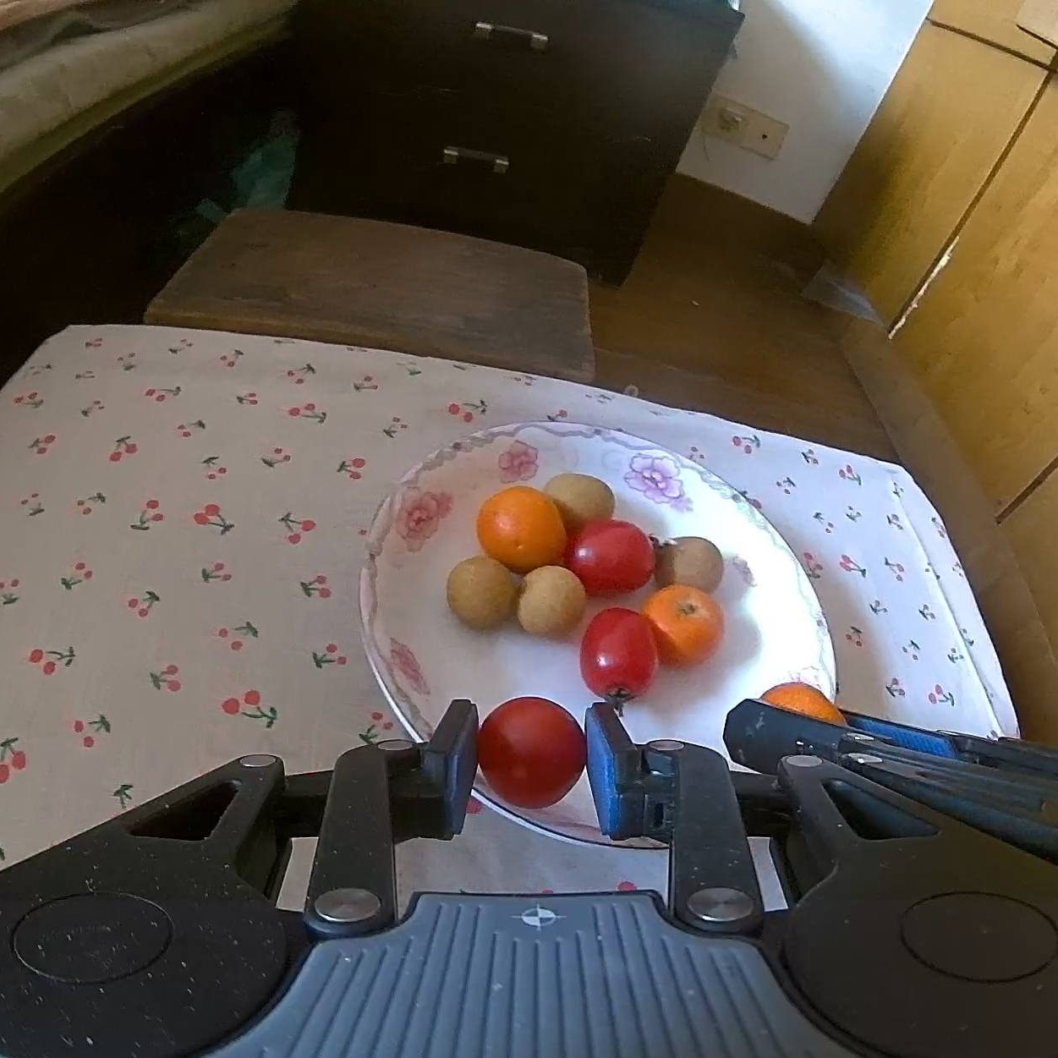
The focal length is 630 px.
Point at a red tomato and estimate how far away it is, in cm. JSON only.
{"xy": [532, 746], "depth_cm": 14.0}
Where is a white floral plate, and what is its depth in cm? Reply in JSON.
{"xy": [429, 662], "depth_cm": 21.4}
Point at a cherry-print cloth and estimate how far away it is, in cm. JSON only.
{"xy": [114, 597], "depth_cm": 20.2}
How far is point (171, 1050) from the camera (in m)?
0.035
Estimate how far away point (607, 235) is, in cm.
85.4
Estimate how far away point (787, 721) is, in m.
0.155
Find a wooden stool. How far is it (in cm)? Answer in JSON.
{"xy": [274, 272], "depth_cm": 34.4}
